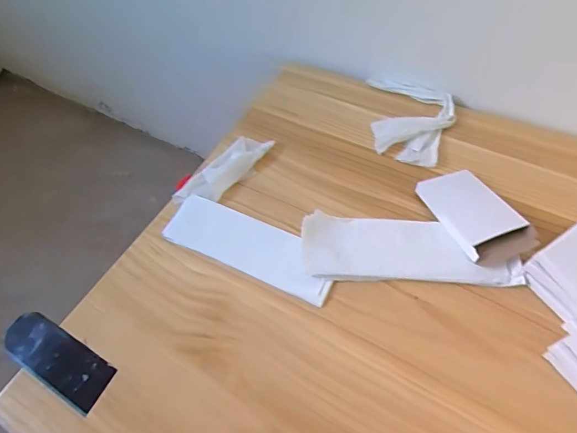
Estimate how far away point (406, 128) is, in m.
0.683
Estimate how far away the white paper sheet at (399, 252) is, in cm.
53.8
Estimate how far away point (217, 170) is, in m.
0.650
